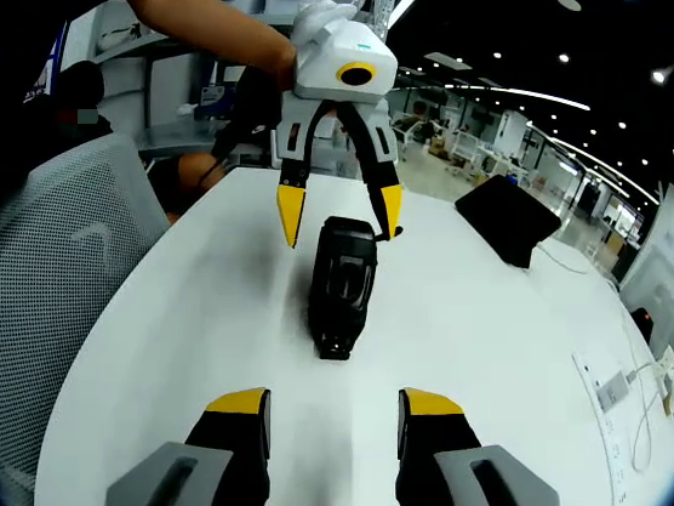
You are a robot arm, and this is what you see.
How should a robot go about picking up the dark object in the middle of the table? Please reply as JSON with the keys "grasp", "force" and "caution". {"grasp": "close the fingers on its two opposite sides", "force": "gentle but firm", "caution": "avoid bumping the other gripper reaching in from the far side"}
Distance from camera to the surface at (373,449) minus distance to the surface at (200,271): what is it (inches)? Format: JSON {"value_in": -4.4}
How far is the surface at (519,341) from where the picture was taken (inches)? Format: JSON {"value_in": 9.6}
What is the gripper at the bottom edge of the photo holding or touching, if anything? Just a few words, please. Nothing; its fingers are open.
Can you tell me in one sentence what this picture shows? A white table in a large office-like room, with a dark object standing in the middle, a yellow-tipped gripper reaching in from the far side with someone's arm beside it, and another gripper's open fingers in the foreground.
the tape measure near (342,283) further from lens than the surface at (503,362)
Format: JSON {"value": false}
